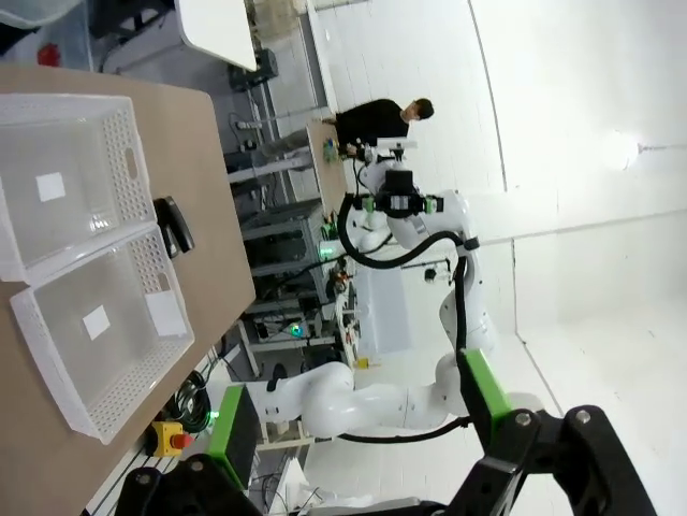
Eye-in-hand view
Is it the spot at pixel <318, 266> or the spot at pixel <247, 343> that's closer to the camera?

spot at pixel <318, 266>

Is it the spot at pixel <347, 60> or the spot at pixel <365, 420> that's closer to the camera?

spot at pixel <365, 420>

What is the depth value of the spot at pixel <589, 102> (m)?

3.2

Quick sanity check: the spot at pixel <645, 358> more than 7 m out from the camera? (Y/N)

N

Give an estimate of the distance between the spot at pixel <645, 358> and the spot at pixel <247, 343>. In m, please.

3.7

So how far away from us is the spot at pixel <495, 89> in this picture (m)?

3.4

